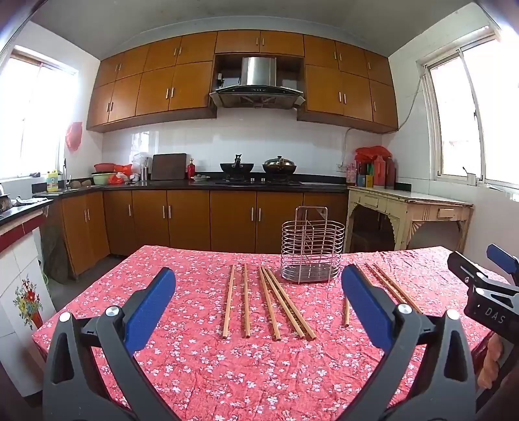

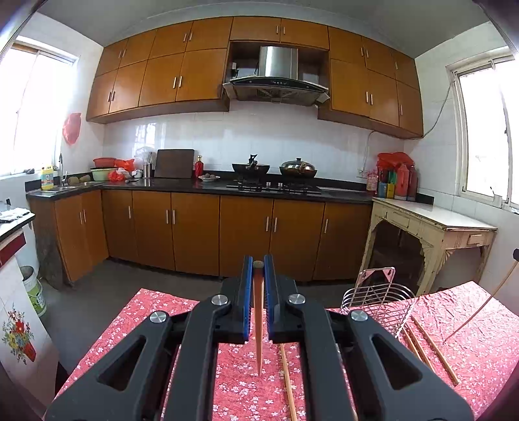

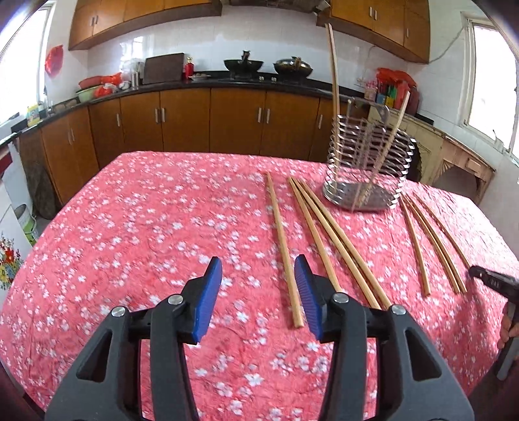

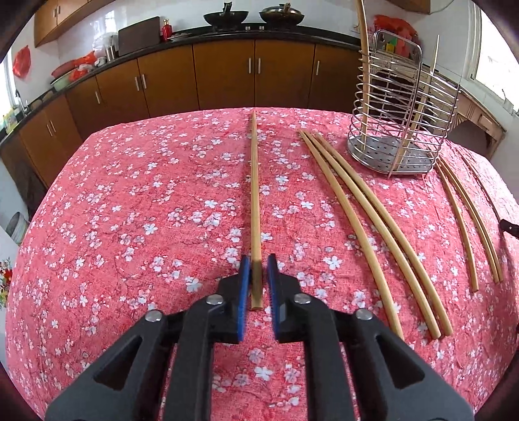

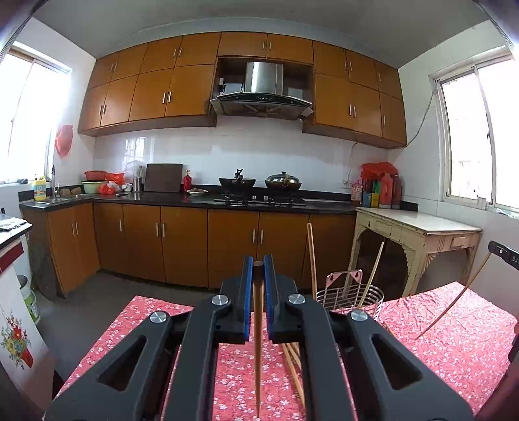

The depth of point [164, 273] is 1.5 m.
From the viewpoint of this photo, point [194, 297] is 1.4 m away.
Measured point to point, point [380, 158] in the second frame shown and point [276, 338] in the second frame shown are 2.2 m apart.
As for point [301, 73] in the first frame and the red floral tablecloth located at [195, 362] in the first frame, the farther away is point [301, 73] in the first frame.
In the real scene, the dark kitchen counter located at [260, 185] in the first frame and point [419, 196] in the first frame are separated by 1.2 m, point to point.
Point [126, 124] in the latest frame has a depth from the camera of 1.5 m.
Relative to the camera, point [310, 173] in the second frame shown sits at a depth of 1.6 m.
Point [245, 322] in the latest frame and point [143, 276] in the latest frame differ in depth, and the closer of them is point [245, 322] in the latest frame.
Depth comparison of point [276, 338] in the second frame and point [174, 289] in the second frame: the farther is point [174, 289] in the second frame.
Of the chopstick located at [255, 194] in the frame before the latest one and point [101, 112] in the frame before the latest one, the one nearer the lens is the chopstick located at [255, 194] in the frame before the latest one.
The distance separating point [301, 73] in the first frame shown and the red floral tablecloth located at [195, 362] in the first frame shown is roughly 2.2 m.
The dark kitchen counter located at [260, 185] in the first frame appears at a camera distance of 1.6 m.
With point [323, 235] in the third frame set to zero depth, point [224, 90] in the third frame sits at 0.9 m.
